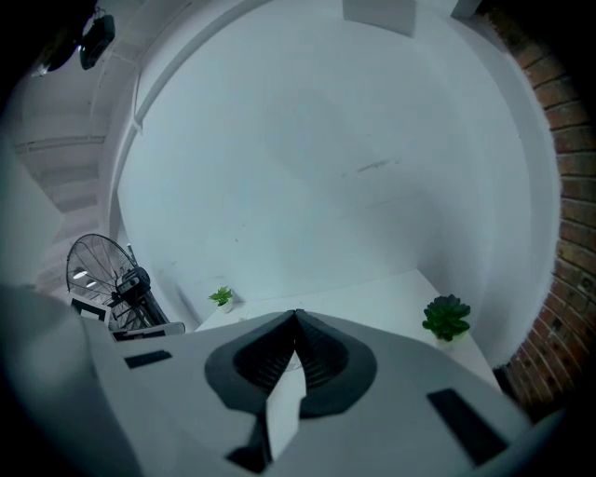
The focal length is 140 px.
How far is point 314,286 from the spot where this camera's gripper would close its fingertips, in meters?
0.34

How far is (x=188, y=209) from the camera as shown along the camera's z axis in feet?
1.66

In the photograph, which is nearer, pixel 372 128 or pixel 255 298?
pixel 372 128

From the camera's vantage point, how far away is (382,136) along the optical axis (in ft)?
0.88

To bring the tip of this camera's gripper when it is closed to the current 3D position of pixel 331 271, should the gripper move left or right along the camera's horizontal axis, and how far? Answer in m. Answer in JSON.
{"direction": "right", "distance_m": 0.108}

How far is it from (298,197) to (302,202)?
1.8 centimetres

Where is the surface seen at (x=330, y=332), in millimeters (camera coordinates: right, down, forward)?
(19, 55, 74)

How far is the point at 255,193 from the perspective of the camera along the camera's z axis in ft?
1.32

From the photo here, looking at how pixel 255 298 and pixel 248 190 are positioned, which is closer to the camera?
pixel 248 190

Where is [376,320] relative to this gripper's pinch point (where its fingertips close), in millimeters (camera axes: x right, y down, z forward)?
(171, 113, 140)

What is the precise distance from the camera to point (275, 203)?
1.297ft

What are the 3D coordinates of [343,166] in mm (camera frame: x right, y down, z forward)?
(113, -184, 318)

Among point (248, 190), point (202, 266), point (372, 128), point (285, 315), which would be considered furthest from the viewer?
point (202, 266)

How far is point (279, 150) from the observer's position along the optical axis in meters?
0.35

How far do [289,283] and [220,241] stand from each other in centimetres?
30.2

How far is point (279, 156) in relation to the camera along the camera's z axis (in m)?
0.35

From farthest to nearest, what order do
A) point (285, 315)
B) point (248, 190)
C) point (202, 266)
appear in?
point (202, 266)
point (248, 190)
point (285, 315)

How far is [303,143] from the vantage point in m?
0.33

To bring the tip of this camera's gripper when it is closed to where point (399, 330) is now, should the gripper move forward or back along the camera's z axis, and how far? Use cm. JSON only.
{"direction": "forward", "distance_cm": 9.2}

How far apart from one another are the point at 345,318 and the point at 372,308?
65mm

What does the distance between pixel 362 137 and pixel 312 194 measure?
19.5 centimetres

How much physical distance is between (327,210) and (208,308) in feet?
2.62

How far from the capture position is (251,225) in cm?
43.7

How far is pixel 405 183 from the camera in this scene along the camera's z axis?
0.931ft

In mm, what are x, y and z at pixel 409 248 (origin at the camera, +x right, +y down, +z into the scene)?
(299, 22, 320)

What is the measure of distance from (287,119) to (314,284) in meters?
0.49

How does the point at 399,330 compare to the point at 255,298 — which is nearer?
the point at 399,330
